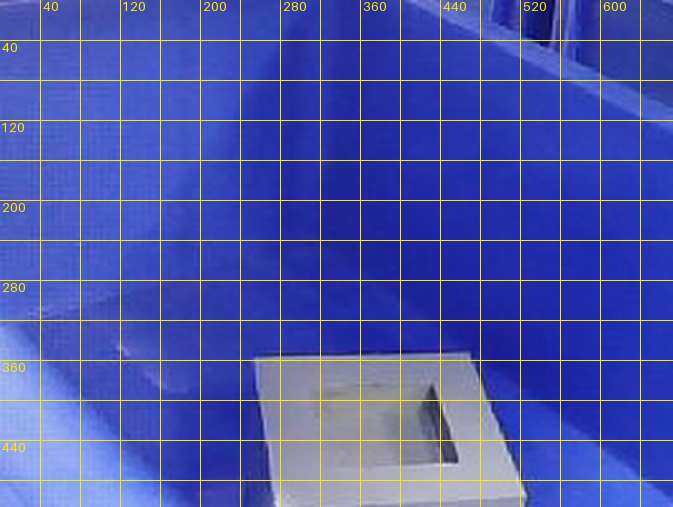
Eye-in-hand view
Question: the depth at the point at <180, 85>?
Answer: I'd say 0.639 meters.

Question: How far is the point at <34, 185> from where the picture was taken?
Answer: 0.616 meters or so.

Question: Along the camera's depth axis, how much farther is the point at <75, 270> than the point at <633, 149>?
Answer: About 0.119 meters further away.

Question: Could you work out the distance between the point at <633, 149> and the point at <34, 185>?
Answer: Best guess: 0.282 meters.

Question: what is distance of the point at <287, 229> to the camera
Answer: It's 0.721 meters away.

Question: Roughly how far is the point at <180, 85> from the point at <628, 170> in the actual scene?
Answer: 0.232 meters or so.

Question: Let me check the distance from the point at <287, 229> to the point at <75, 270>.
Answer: approx 0.128 meters

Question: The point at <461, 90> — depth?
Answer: Maybe 0.610 meters.

